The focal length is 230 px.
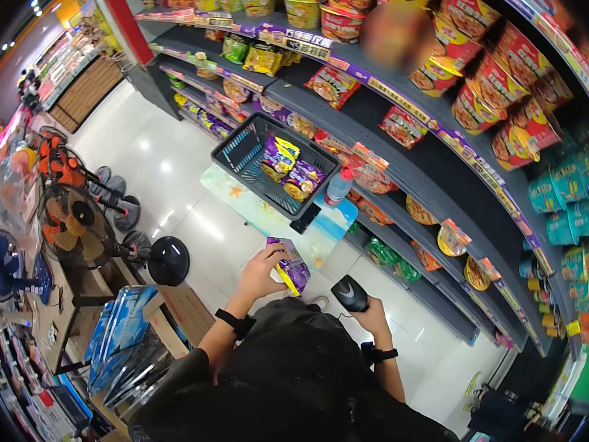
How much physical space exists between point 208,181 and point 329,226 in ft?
2.15

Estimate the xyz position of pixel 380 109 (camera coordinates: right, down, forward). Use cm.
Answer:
(30.9, -40.5, 70.2)

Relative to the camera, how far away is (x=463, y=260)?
79.4 cm

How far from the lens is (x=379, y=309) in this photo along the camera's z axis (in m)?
0.53

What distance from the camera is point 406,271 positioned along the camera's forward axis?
1212 millimetres

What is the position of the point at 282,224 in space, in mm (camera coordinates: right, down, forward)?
(-53, 17, 1034)

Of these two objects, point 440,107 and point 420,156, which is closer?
point 440,107

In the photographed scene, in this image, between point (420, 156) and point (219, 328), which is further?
point (420, 156)

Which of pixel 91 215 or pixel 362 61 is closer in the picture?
pixel 362 61

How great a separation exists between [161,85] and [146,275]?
149.5cm

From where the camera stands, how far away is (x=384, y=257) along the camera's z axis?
4.098ft

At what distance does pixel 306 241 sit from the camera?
103.2 centimetres

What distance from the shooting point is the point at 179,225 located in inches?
65.39

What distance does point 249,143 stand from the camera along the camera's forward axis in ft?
3.32

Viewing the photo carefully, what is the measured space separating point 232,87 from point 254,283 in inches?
38.03

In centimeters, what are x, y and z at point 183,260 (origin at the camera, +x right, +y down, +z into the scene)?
(-78.5, 27.2, 144.7)

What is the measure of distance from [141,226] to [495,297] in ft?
7.77

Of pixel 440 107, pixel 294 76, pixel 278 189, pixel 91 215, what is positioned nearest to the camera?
pixel 440 107

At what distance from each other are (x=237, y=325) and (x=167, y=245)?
1.49 m

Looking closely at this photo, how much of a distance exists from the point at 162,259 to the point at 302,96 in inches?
58.59

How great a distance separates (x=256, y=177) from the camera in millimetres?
1106

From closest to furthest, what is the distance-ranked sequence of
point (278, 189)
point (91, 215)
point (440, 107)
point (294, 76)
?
point (440, 107) < point (91, 215) < point (294, 76) < point (278, 189)

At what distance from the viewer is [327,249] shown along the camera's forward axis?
1011mm
